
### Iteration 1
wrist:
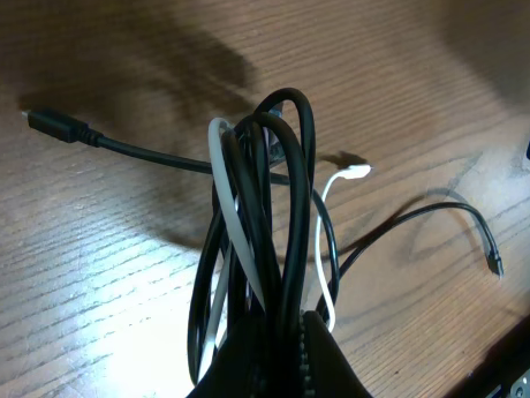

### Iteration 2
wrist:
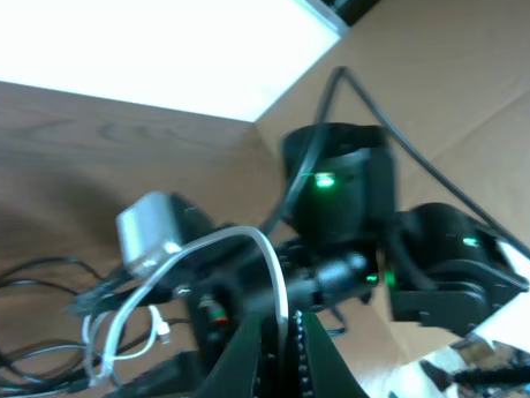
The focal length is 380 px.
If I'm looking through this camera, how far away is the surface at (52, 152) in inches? 22.5 inches
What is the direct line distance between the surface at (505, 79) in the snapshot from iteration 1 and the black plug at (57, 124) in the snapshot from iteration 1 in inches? 12.4 inches
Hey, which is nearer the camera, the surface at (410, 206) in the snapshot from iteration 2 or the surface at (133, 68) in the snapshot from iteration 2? The surface at (133, 68) in the snapshot from iteration 2
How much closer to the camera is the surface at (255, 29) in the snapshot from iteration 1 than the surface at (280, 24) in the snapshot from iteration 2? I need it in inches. 25.4 inches
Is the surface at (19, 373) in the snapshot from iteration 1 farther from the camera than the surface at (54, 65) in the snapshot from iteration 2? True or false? False
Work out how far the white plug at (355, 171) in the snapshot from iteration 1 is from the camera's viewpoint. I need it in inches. 9.3 inches
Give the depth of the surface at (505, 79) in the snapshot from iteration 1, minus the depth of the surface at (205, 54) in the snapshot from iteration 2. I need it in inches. -19.8 inches
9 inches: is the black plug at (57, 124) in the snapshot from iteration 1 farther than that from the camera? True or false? False
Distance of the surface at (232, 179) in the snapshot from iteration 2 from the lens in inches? 35.1 inches
